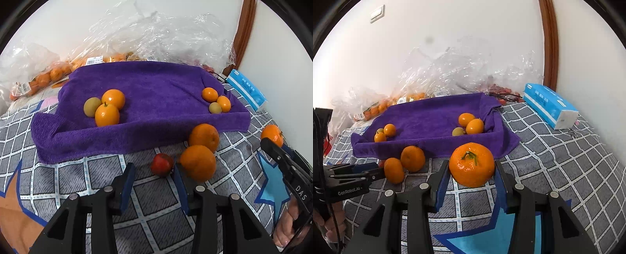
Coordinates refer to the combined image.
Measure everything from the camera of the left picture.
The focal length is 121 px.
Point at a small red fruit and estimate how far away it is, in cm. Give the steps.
Location: (162, 164)
Endpoints: (156, 175), (167, 154)
Apparent span = √((167 − 156)² + (175 − 154)²) = 24 px
True span ≈ 2.4 cm
Distance = focal length × true span ÷ apparent span = 121 × 2.4 ÷ 24 = 12.1 cm
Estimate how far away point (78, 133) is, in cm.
9.7
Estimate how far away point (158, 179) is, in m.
0.122
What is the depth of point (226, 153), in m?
0.158
